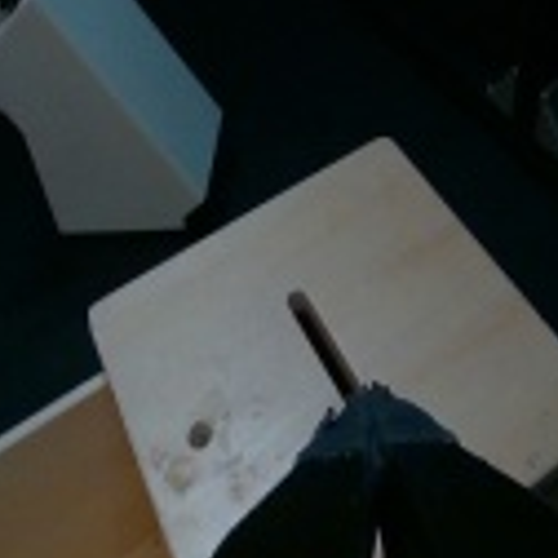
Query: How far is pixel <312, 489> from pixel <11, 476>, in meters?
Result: ~0.310 meters.
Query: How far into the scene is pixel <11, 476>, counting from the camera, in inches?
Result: ~14.5 inches.
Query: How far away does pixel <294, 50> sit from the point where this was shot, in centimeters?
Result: ~72.6 centimeters.
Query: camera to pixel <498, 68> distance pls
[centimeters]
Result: ~59.5 centimeters.
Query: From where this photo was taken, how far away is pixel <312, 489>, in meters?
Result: ~0.100 meters.
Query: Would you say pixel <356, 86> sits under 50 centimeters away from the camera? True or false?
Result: False.
